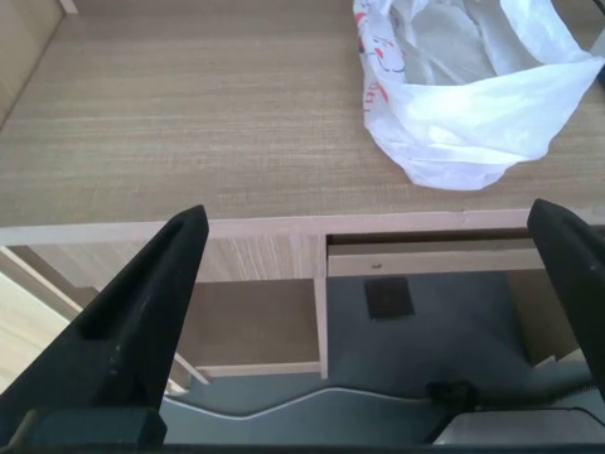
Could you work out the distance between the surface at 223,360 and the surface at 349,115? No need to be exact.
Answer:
roughly 63 cm
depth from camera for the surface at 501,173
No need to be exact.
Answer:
roughly 36 cm
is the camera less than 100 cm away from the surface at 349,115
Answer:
yes
